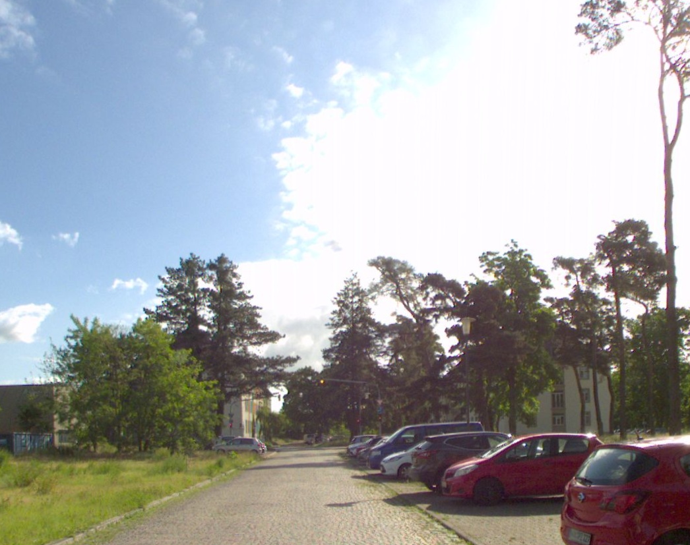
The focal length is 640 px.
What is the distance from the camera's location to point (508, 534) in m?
9.22

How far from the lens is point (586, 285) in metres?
74.7

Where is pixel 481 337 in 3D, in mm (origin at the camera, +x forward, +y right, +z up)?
(48461, 10133, -4928)

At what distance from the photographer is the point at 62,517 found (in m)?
10.8

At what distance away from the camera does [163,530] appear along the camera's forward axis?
10.0 m

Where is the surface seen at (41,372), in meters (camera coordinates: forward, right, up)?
(45.12, -21.96, -7.04)

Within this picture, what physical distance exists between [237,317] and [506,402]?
28307mm

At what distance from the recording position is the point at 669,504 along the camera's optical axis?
19.0ft

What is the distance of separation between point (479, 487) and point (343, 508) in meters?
2.93

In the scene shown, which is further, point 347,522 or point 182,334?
point 182,334

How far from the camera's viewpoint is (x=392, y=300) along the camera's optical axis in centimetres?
6499

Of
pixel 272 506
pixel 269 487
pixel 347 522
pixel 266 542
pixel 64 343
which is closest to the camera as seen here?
pixel 266 542

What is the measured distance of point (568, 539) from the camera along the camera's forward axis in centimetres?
663

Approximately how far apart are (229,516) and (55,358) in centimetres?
3926

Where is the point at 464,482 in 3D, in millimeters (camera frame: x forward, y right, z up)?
(13110, 2543, -4359)

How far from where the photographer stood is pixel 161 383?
44.3 metres

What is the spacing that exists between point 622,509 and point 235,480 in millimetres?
19441

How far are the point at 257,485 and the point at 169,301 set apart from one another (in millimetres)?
51150

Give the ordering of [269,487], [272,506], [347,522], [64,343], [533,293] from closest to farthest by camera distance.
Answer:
[347,522]
[272,506]
[269,487]
[64,343]
[533,293]

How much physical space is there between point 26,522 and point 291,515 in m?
4.96

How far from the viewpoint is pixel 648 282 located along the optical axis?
51.1m

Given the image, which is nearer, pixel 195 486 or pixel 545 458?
pixel 545 458

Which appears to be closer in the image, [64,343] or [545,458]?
[545,458]
